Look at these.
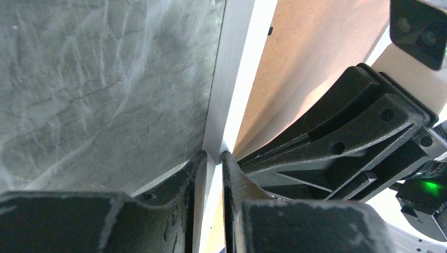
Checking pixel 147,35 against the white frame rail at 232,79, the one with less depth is pixel 147,35.
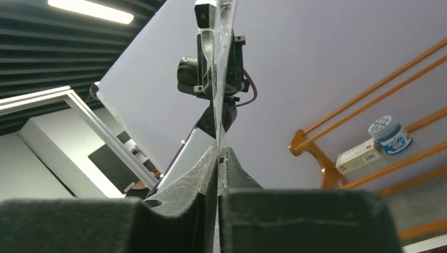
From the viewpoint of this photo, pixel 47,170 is 3.772 metres away.
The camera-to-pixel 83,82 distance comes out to 3.980 metres.
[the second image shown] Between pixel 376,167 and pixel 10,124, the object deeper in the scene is pixel 10,124.
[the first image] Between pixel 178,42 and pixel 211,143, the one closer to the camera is pixel 178,42.
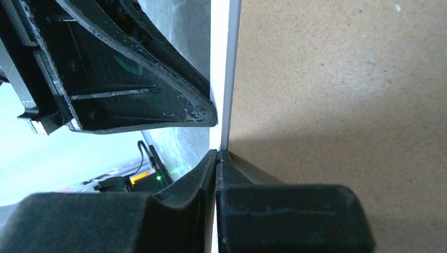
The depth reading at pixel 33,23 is 0.105 metres.
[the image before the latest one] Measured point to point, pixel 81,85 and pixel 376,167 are 4.218 metres apart.
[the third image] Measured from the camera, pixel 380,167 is 0.065 metres away.
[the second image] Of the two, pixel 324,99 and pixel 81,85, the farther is pixel 81,85.
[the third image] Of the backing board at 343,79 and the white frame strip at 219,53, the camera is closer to the backing board.
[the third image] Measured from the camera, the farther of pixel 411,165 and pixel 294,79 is pixel 294,79.
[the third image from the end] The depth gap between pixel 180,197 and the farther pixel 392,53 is 0.074 metres.
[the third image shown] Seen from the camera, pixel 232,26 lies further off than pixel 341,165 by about 0.023 metres.
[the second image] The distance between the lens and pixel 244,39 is 0.439 metres.
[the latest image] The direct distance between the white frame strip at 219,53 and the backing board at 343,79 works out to 0.063 metres.
